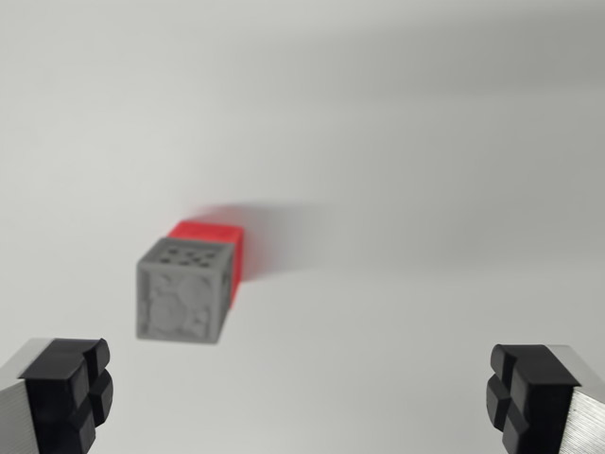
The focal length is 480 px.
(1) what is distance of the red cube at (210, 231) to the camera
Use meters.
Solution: 0.391 meters
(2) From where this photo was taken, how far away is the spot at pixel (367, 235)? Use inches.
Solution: 16.2 inches
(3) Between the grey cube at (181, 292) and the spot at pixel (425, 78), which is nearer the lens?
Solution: the grey cube at (181, 292)
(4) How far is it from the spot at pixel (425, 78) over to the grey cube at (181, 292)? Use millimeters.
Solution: 243 millimeters
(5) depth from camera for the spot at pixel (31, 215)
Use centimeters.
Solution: 40.7 centimeters
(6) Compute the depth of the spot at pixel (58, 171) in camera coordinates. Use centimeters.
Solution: 39.6 centimeters
